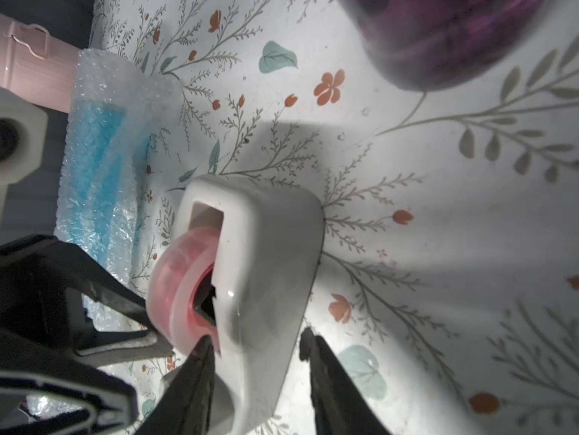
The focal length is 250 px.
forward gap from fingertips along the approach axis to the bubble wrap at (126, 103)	17.6 cm.
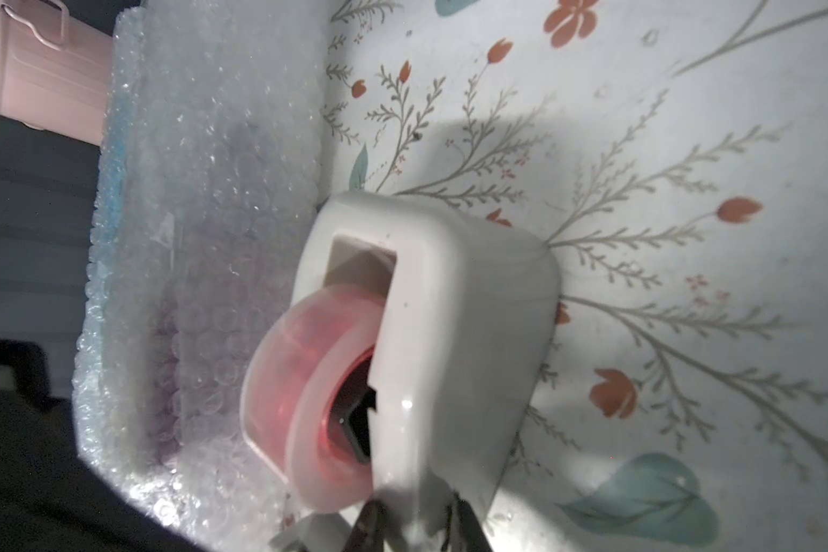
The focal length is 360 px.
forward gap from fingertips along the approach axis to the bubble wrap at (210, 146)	8.6 cm.
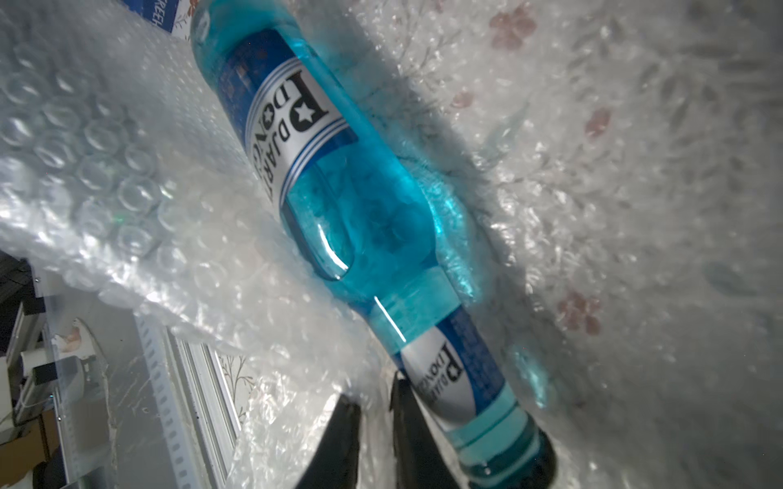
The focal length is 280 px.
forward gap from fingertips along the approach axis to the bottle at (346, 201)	2.2 cm.
